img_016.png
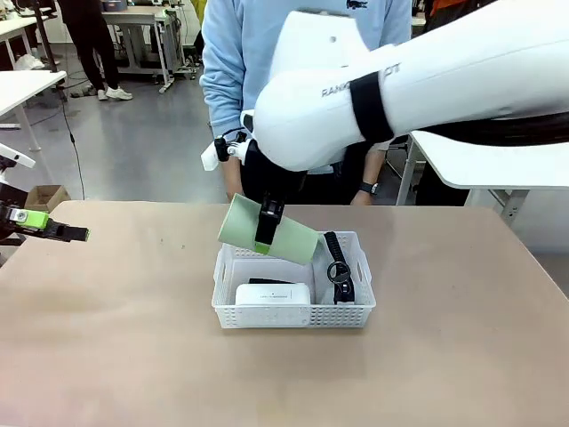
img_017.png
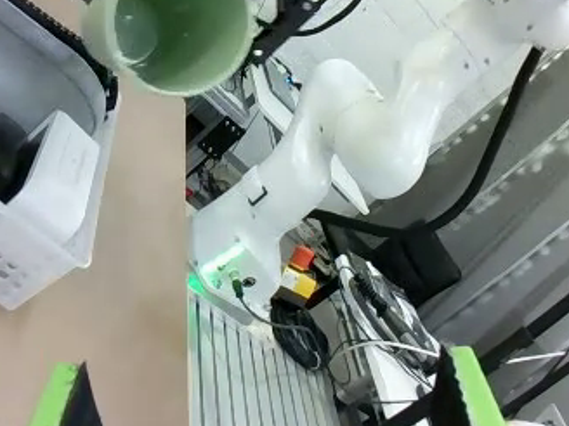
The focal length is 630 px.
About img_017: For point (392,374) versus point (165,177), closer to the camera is point (165,177).
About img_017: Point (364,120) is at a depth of eighty-eight centimetres.
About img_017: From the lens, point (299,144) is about ninety-eight centimetres away.
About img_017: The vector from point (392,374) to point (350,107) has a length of fifty-eight centimetres.
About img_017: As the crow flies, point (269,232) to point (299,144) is fifteen centimetres.
